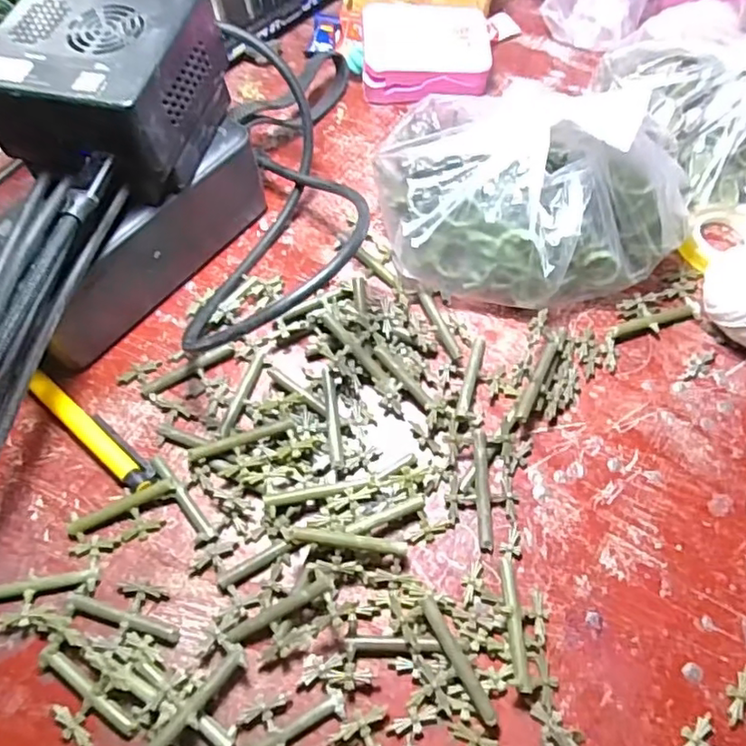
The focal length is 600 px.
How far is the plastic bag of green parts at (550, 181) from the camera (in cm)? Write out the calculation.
Edge pixels: (378, 193), (686, 193)
Actual span ≈ 13.8 cm
Apparent span = 686 - 378 = 308 px
Depth = focal length × actual span / apparent span = 600 × 13.8 / 308 = 26.9 cm
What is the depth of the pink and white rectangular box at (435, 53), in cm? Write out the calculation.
Edge pixels: (363, 55), (492, 55)
Actual span ≈ 7.4 cm
Apparent span = 492 - 363 = 129 px
Depth = focal length × actual span / apparent span = 600 × 7.4 / 129 = 34.4 cm
